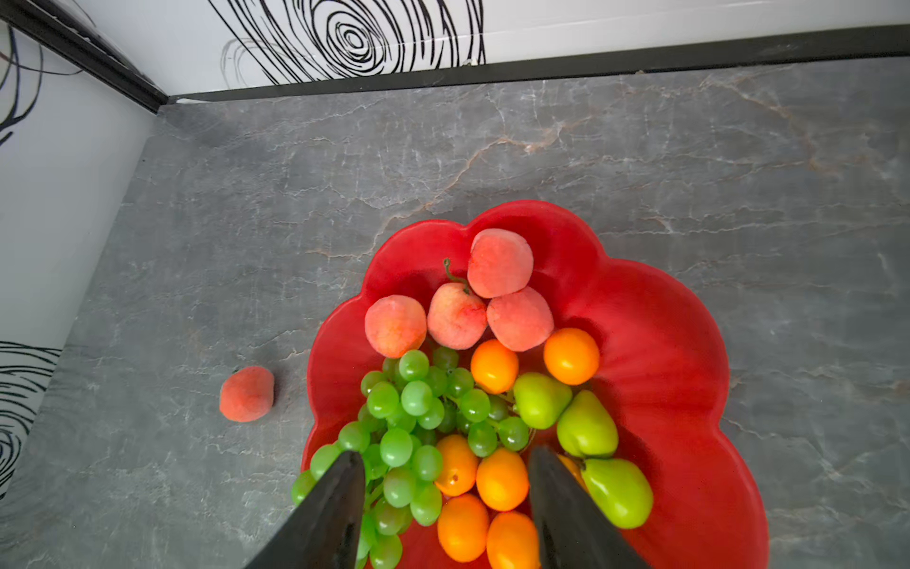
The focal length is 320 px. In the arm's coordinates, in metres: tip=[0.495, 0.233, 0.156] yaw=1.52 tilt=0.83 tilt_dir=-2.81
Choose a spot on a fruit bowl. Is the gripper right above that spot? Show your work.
Fruit bowl: pixel (665, 345)
Where the gripper would land: (511, 421)
Error right in the image: about 0.085 m
Error up in the image: about 0.038 m
Image right, in the arm's axes = (cos(yaw), sin(yaw)) = (cos(1.52), sin(1.52)) = (0.051, 0.999)
Image up, in the arm's axes = (-sin(yaw), cos(yaw)) = (-0.999, 0.051)
Move = error right * image right + error up * image up = 0.085 * (0.051, 0.999) + 0.038 * (-0.999, 0.051) = (-0.034, 0.087) m
Target = tip + move = (0.495, 0.233) + (-0.034, 0.087) = (0.461, 0.320) m
Length of the move = sqrt((-0.034)^2 + 0.087^2) = 0.093 m
Lined up (within 0.02 m)? 0.093 >= 0.02, so no
